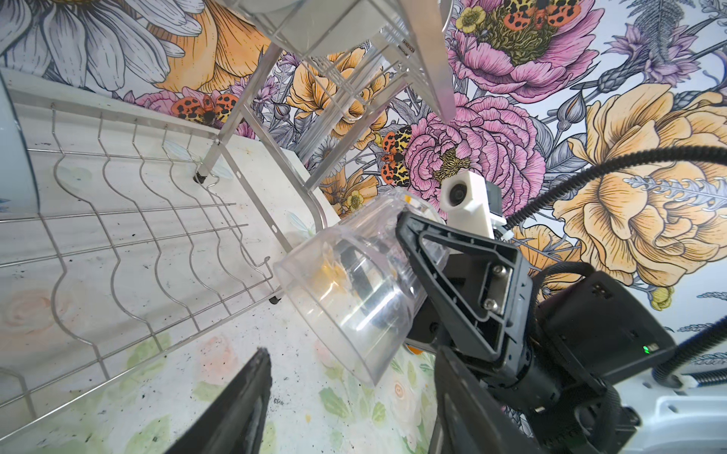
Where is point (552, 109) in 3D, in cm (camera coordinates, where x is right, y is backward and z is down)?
(43.1, -55.4, -22.1)

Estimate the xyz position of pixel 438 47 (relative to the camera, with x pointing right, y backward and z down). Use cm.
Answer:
(3.9, -12.0, -7.5)

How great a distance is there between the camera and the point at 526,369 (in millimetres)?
190

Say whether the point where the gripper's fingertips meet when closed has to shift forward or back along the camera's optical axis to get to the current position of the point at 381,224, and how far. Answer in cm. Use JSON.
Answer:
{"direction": "forward", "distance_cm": 5.2}

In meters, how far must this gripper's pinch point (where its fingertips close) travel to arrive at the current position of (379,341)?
0.037

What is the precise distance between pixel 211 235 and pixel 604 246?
73.9cm

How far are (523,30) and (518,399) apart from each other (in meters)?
0.693

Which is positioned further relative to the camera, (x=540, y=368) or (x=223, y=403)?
(x=540, y=368)

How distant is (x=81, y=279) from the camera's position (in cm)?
24.0

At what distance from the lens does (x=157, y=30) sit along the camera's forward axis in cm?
40.4

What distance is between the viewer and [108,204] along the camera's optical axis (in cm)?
30.0

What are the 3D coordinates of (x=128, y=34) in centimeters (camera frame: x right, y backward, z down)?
(-34.3, -38.7, -26.1)

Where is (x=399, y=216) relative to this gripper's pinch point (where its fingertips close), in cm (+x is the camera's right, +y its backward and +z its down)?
(2.5, -4.5, -5.2)

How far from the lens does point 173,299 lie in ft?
0.921

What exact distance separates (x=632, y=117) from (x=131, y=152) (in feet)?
2.882

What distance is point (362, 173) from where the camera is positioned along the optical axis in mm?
770

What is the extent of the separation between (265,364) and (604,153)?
0.711m

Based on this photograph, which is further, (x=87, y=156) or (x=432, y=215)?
(x=87, y=156)

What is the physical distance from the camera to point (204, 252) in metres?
0.350

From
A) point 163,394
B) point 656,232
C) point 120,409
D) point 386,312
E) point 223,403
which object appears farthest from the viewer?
point 656,232

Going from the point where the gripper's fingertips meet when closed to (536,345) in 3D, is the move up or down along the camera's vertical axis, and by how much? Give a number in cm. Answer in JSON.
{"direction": "down", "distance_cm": 4.1}

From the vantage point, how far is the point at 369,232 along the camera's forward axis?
140 millimetres

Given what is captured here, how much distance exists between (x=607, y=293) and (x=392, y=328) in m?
0.160

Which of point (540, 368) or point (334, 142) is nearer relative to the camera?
point (540, 368)

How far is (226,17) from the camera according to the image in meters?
0.449

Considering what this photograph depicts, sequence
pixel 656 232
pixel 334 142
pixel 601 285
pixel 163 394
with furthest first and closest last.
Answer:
pixel 334 142, pixel 656 232, pixel 163 394, pixel 601 285

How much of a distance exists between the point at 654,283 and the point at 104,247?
0.872 metres
